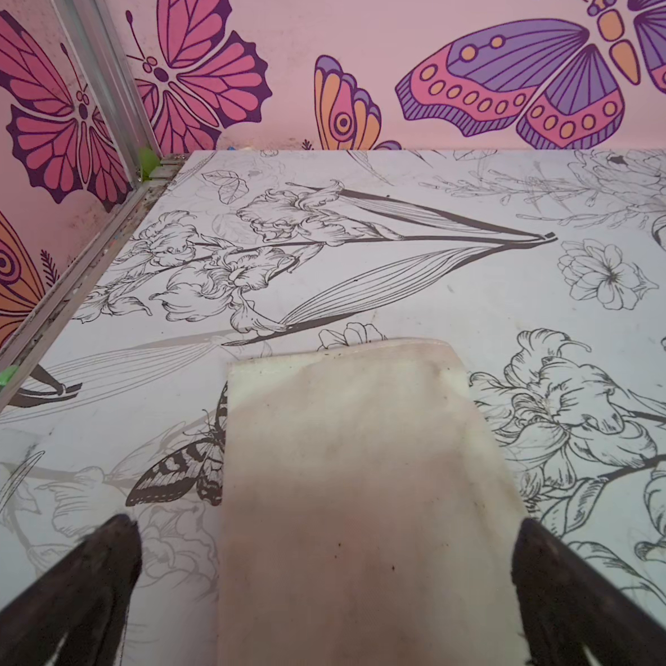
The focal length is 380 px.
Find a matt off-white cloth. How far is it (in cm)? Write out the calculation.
Pixel: (374, 512)
Edges: (222, 504), (521, 504)
Apparent span = 521 − 222 = 299 px
True span ≈ 12.6 cm
Distance from the camera = focal length × true span ÷ apparent span = 380 × 12.6 ÷ 299 = 16.0 cm
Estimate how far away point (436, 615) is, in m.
0.132
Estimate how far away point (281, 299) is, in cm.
25.7
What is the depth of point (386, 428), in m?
0.181
